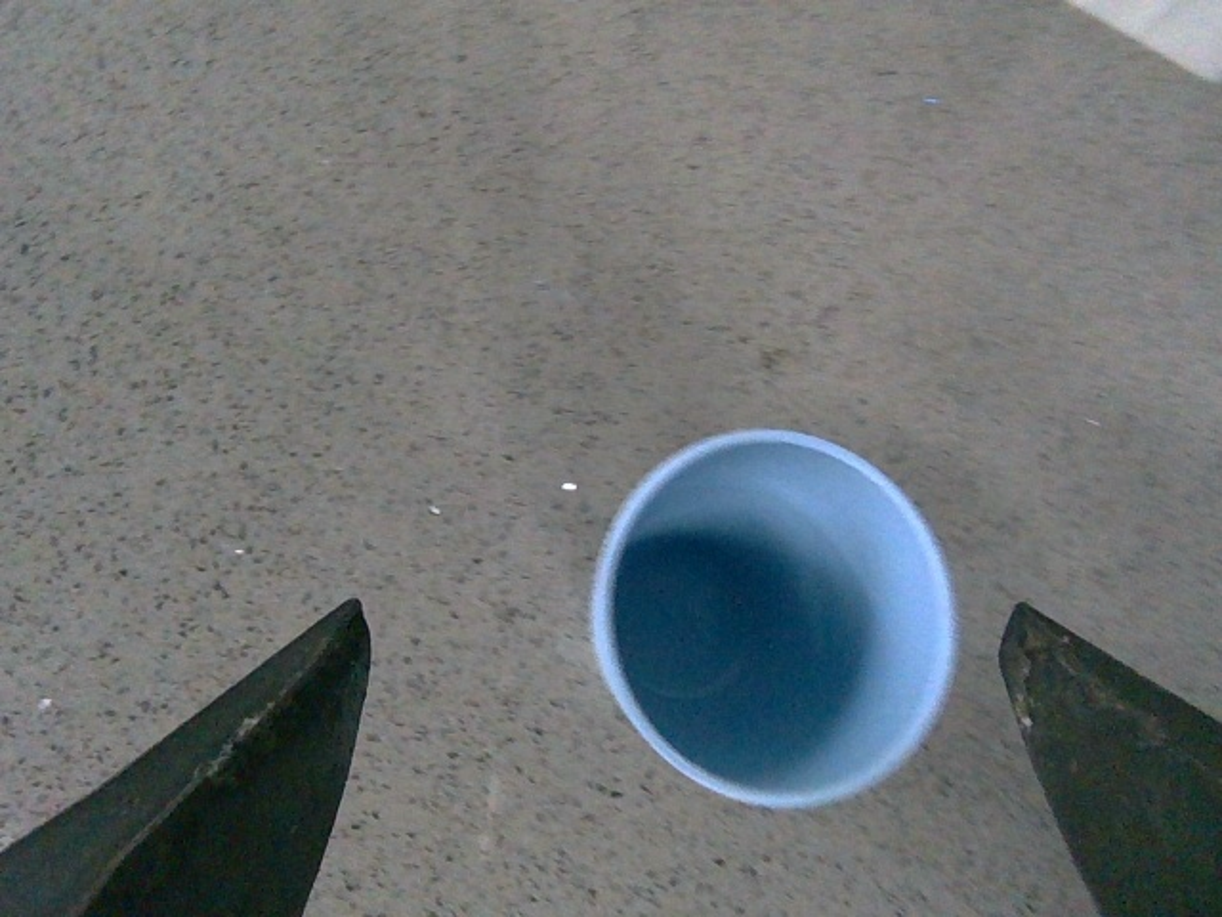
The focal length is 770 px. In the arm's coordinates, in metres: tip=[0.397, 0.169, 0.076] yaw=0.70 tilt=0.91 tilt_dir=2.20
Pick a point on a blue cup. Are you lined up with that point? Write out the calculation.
Blue cup: pixel (821, 612)
Going straight down, the gripper lands at: (623, 678)
Gap right in the image ≈ 0.062 m
Gap up in the image ≈ 0.025 m
Image right, in the arm's axes = (cos(yaw), sin(yaw)) = (cos(0.70), sin(0.70)) = (0.765, 0.644)
Image up, in the arm's axes = (-sin(yaw), cos(yaw)) = (-0.644, 0.765)
Move = gap right * image right + gap up * image up = 0.062 * (0.765, 0.644) + 0.025 * (-0.644, 0.765) = (0.031, 0.059) m
Target = tip + move = (0.397, 0.169) + (0.031, 0.059) = (0.428, 0.228) m
Length of the move = sqrt(0.031^2 + 0.059^2) = 0.067 m
Lined up (within 0.02 m)? 0.067 >= 0.02, so no
